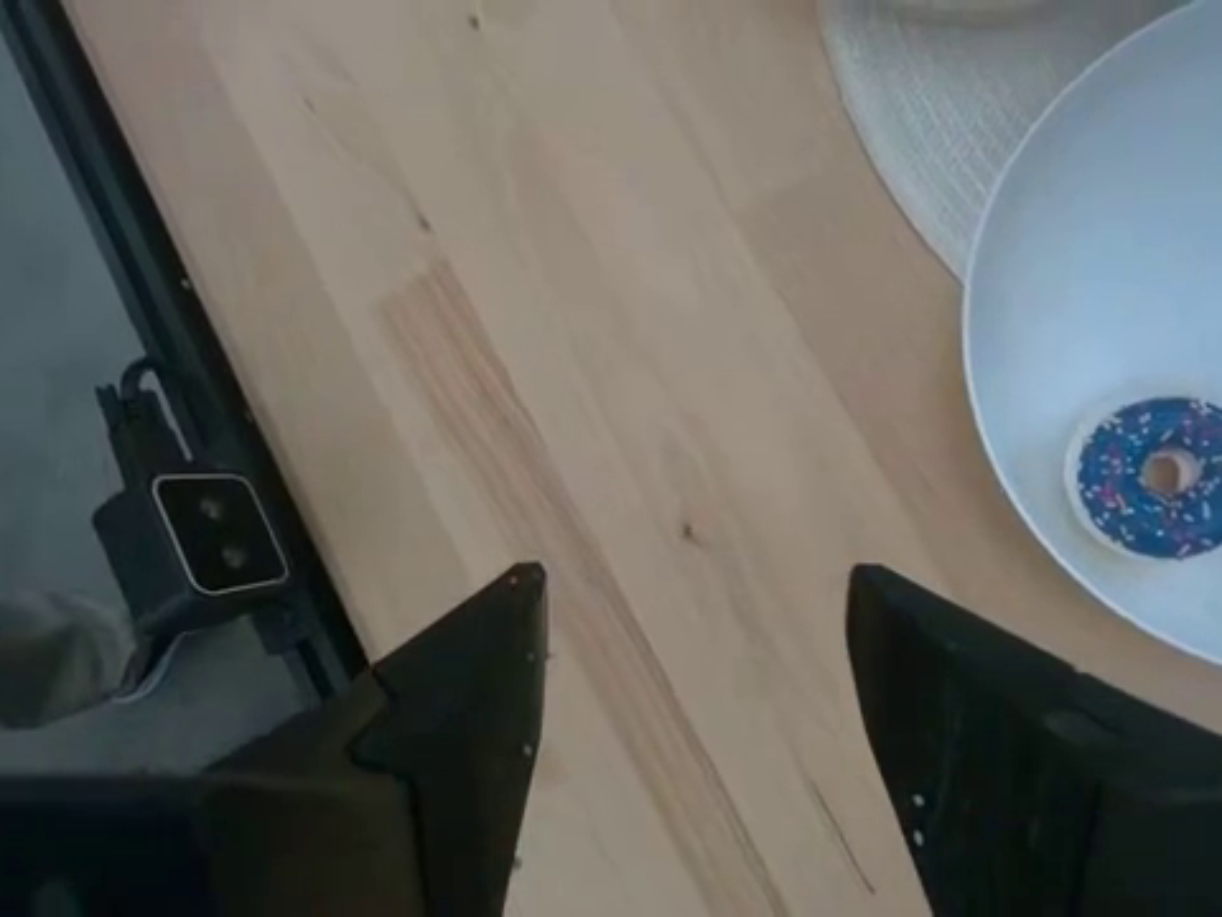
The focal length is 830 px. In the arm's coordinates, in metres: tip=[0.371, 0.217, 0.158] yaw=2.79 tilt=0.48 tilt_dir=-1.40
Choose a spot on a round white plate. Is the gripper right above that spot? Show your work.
Round white plate: pixel (1215, 225)
Going straight down, the gripper lands at: (794, 538)
Gap right in the picture ≈ 0.124 m
Gap up in the picture ≈ 0.095 m
Picture right, in the arm's axes = (cos(yaw), sin(yaw)) = (cos(2.79), sin(2.79)) = (-0.939, 0.344)
Picture up, in the arm's axes = (-sin(yaw), cos(yaw)) = (-0.344, -0.939)
Move = gap right × picture right + gap up × picture up = 0.124 × (-0.939, 0.344) + 0.095 × (-0.344, -0.939) = (-0.149, -0.047) m
New position = tip + move = (0.371, 0.217) + (-0.149, -0.047) = (0.222, 0.170) m
Distance to move = √((-0.149)² + (-0.047)²) = 0.156 m
Lined up (within 0.02 m)? 0.156 ≥ 0.02, so no
